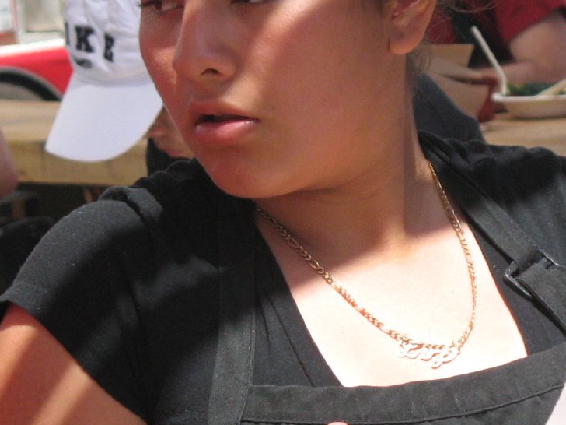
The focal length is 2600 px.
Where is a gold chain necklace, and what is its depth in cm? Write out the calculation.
Position in the image: (370, 317)
Edges: (256, 209), (470, 328)
Size in the image = sqrt((470 - 256)^2 + (328 - 209)^2) = 245 px
Real size: about 15.1 cm
Depth = focal length * real size / size in the image = 2600 * 15.1 / 245 = 160.2 cm
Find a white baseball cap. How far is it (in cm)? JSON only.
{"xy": [103, 57], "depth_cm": 252.0}
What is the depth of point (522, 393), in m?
1.568
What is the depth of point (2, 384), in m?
1.521
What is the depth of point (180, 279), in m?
1.566
